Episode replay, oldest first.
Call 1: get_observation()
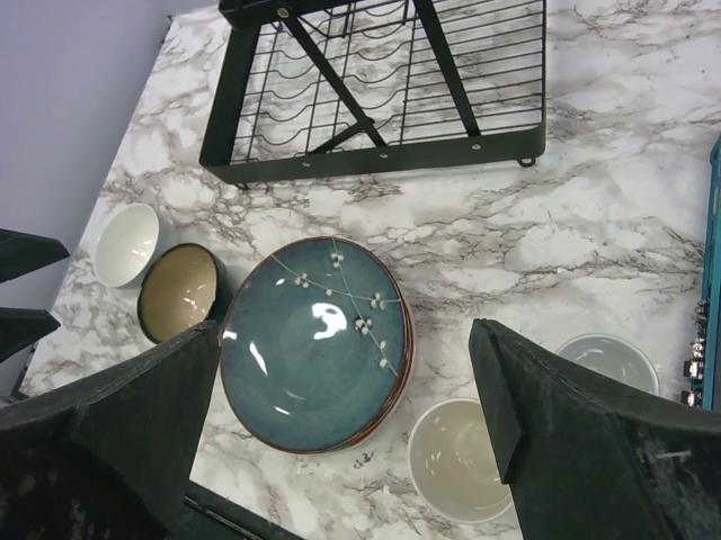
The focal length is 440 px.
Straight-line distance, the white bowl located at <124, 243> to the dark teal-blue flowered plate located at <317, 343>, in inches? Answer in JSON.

{"estimate_in": 13.7}

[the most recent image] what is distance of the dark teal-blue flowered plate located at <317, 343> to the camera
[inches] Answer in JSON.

{"estimate_in": 17.7}

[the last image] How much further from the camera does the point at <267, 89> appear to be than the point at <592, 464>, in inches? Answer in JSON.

{"estimate_in": 22.6}

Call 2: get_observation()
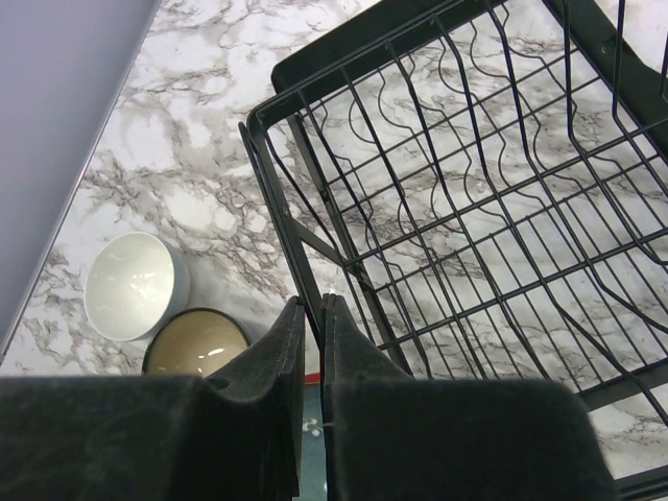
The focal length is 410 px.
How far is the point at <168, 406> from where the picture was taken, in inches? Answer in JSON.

{"estimate_in": 1.4}

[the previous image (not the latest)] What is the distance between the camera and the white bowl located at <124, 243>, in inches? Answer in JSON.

{"estimate_in": 24.0}

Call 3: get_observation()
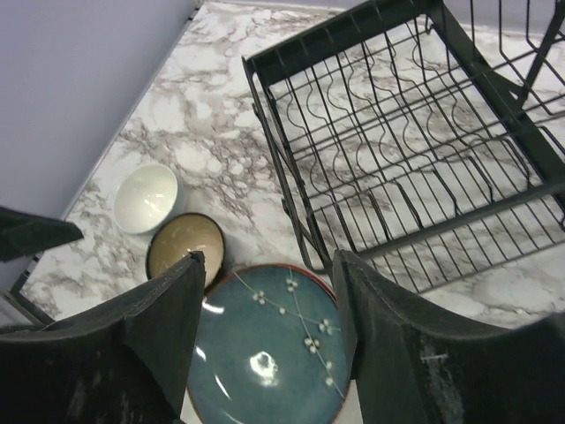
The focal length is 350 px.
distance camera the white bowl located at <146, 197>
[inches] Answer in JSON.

{"estimate_in": 22.3}

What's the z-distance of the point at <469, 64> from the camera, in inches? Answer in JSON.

{"estimate_in": 18.4}

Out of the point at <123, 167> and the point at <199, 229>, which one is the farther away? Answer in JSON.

{"estimate": "point at <123, 167>"}

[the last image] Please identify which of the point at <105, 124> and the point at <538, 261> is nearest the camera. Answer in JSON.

{"estimate": "point at <538, 261>"}

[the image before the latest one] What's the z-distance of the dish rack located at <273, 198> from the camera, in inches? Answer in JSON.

{"estimate_in": 7.4}

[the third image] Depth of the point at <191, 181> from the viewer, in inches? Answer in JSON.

{"estimate_in": 23.5}

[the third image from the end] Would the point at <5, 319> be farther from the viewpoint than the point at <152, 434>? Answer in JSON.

{"estimate": true}

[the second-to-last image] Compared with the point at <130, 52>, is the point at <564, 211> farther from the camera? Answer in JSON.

{"estimate": false}

